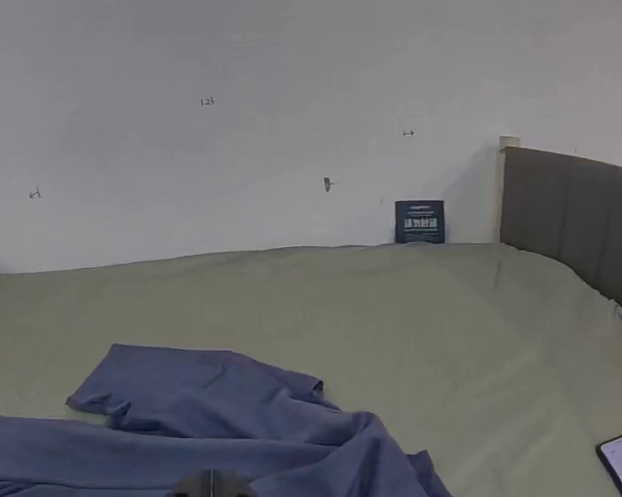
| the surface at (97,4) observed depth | 906 mm |
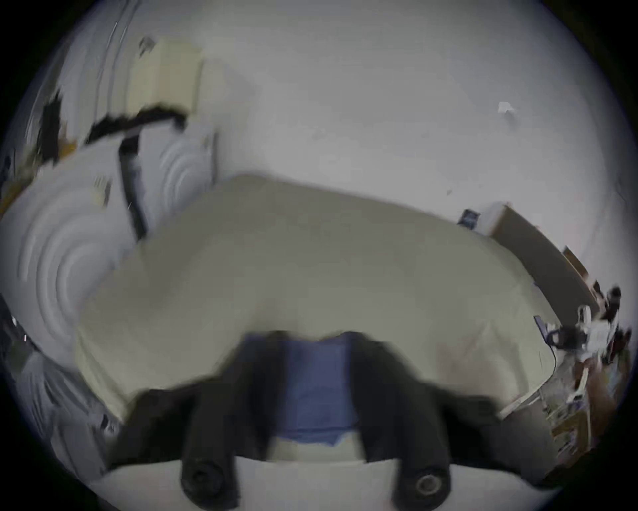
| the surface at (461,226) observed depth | 1117 mm |
